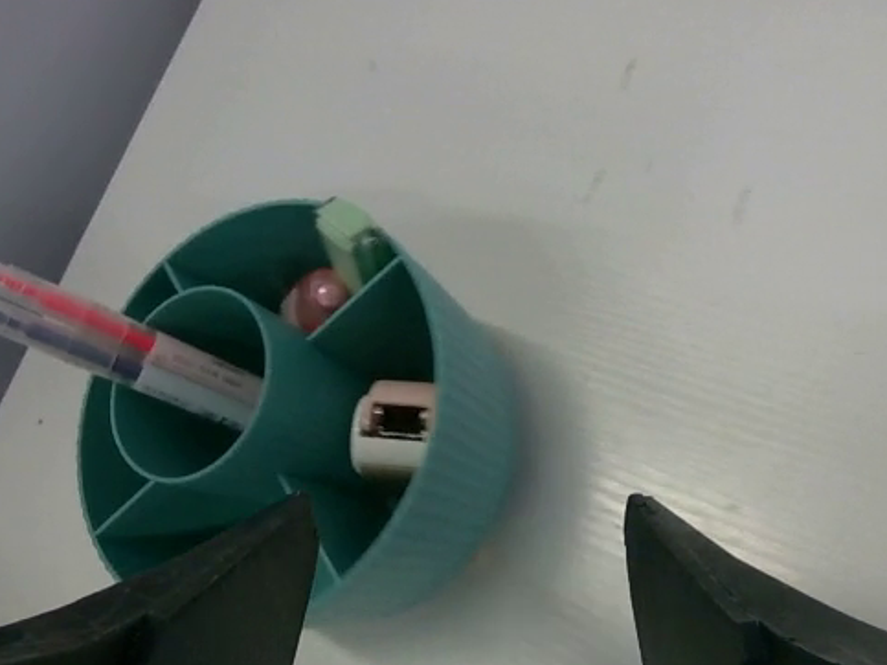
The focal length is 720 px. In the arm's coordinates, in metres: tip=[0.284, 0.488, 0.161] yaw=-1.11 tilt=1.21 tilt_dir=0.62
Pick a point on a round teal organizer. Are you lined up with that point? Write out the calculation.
Round teal organizer: pixel (168, 478)
Spot straight below the gripper: (629, 575)
Error right in the image: about -0.112 m
Error up in the image: about 0.022 m
Image right, in the arm's axes = (cos(yaw), sin(yaw)) = (cos(-1.11), sin(-1.11)) = (0.445, -0.896)
Image up, in the arm's axes = (-sin(yaw), cos(yaw)) = (0.896, 0.445)
Move = error right * image right + error up * image up = -0.112 * (0.445, -0.896) + 0.022 * (0.896, 0.445) = (-0.030, 0.110) m
Target = tip + move = (0.284, 0.488) + (-0.030, 0.110) = (0.254, 0.598) m
Distance to move = sqrt((-0.030)^2 + 0.110^2) = 0.114 m
Lined up (within 0.02 m)? 0.114 >= 0.02, so no
